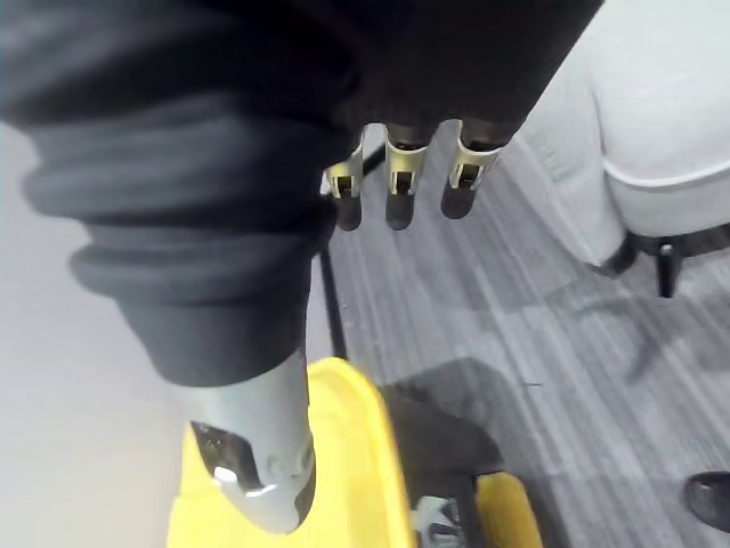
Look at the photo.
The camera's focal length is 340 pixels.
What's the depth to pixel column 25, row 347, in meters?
approx. 0.422 m
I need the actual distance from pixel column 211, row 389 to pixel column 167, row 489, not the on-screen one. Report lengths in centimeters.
approx. 52.7 cm
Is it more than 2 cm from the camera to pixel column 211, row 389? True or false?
true
